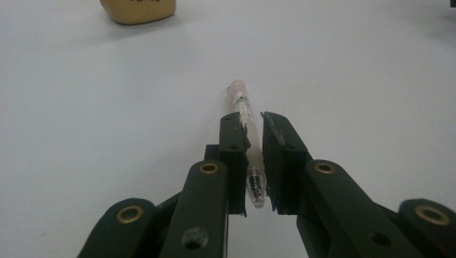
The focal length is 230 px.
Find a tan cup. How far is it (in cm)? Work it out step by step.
Location: (130, 12)
Endpoints: (107, 12), (173, 12)
Size in pixels = 173 − 107 = 66 px
Physical size ≈ 7.3 cm
Depth = focal length × physical size / size in pixels = 230 × 7.3 / 66 = 25.4 cm
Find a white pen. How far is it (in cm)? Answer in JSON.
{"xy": [254, 176], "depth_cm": 9.2}
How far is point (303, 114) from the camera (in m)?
0.200
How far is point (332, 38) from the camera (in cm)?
28.3
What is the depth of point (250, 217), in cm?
14.2
